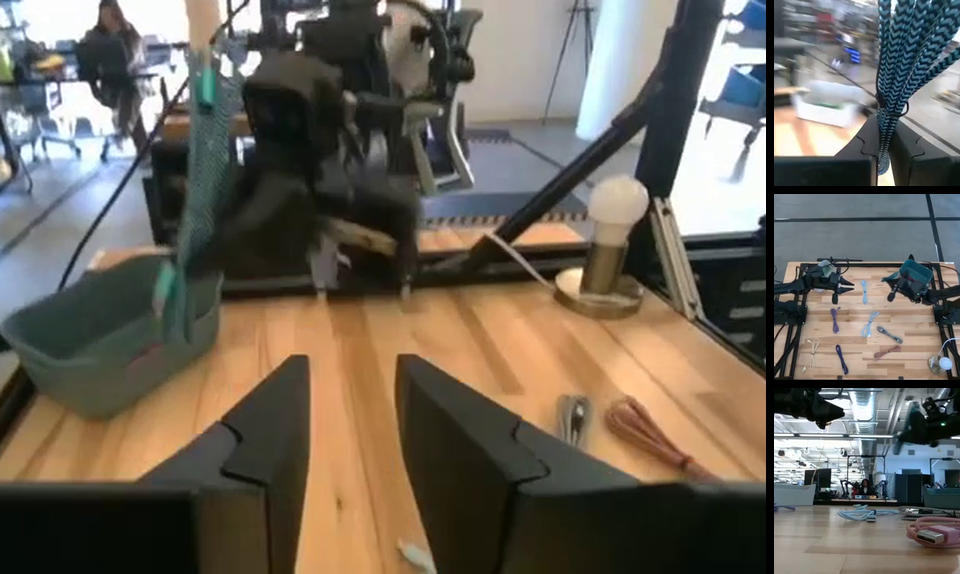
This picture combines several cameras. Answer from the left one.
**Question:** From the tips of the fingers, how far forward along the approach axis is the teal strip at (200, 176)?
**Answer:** 0.178 m more.

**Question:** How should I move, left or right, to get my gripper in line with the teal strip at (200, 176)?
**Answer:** Left!

